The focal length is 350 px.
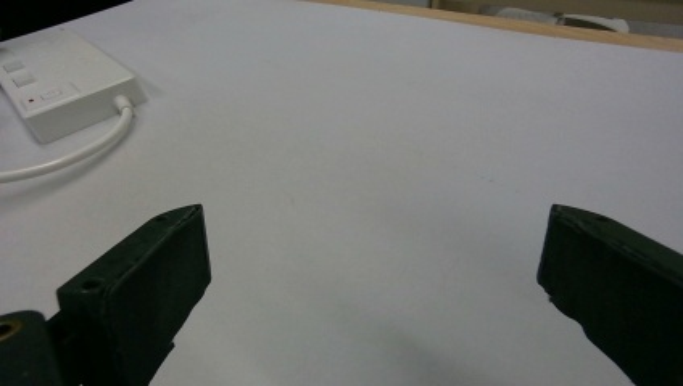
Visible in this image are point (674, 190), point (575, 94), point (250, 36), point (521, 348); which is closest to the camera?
point (521, 348)

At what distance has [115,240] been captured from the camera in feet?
0.634

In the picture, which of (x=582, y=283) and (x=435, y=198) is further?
(x=435, y=198)

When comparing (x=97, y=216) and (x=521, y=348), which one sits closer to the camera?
(x=521, y=348)

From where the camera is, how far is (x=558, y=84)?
277 millimetres

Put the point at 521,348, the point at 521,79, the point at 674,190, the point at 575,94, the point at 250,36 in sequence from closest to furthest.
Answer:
the point at 521,348 → the point at 674,190 → the point at 575,94 → the point at 521,79 → the point at 250,36

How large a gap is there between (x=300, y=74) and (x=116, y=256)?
285 millimetres

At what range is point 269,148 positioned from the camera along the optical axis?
9.59 inches

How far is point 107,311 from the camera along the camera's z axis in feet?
0.184

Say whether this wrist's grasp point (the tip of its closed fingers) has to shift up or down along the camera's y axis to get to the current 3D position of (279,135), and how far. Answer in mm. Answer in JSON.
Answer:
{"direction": "up", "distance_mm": 48}

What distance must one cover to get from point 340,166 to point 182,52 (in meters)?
0.278

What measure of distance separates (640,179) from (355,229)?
16.4 centimetres

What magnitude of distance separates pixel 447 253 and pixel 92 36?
52.3 centimetres

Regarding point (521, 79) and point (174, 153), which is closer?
point (174, 153)

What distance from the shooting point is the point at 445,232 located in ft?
0.591

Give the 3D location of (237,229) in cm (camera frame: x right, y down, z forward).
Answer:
(-5.7, 2.0, 19.3)

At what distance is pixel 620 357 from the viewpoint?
7.1 cm

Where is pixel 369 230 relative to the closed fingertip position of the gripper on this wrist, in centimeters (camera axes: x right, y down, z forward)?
(0.6, 1.4, 7.2)

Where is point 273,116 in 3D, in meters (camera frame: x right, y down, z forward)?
(-0.053, -0.060, 0.275)

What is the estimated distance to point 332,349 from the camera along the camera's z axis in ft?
0.465

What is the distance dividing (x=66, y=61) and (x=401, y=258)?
36.3cm

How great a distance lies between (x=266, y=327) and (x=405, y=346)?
0.193 ft

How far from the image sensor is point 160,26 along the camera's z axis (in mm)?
459

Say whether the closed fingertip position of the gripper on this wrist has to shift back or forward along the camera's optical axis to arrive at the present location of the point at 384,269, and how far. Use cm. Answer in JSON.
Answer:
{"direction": "forward", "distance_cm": 5.5}

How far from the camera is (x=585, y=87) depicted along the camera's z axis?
0.886 ft

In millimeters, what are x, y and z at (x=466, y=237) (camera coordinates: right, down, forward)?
(63, 23, 177)

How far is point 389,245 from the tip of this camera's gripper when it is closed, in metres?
0.070
